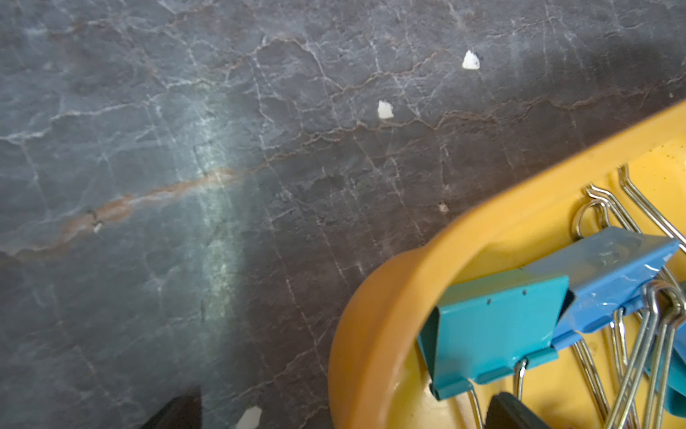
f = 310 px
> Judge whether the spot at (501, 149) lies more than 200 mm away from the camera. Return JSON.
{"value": false}
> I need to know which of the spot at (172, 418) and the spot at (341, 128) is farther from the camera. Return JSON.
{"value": "spot at (341, 128)"}
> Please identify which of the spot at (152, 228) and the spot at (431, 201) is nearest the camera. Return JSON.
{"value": "spot at (152, 228)"}
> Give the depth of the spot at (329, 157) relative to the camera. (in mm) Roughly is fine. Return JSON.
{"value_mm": 119}
